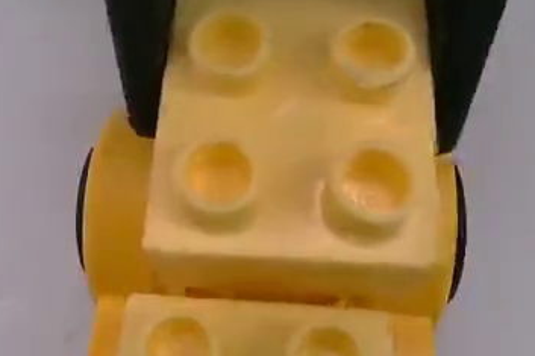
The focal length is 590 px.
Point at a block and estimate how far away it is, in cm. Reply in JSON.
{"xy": [291, 182], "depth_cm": 6.8}
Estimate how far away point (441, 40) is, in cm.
7.1
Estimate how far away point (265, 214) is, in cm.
6.7
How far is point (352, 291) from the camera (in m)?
0.070
